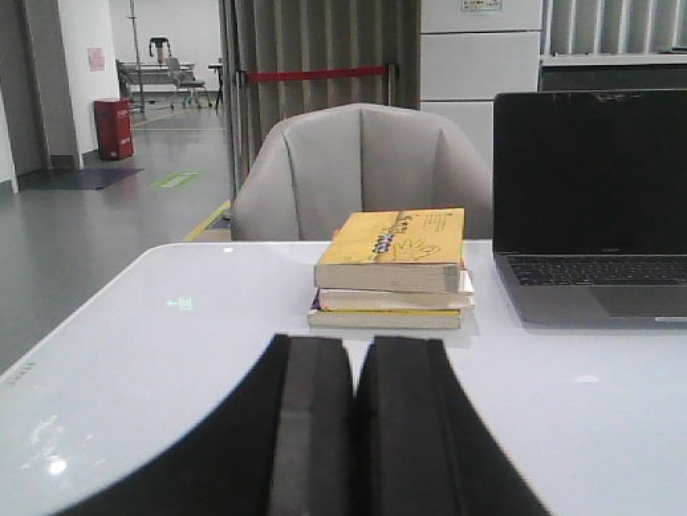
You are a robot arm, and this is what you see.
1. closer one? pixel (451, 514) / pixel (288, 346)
pixel (451, 514)
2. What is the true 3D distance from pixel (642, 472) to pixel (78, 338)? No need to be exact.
51 cm
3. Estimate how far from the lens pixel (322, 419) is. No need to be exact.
9 cm
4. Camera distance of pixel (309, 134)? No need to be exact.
118 cm
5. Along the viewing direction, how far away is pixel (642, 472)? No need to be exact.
43 cm
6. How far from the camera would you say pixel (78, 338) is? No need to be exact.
66 cm
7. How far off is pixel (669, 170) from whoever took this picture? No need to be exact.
80 cm
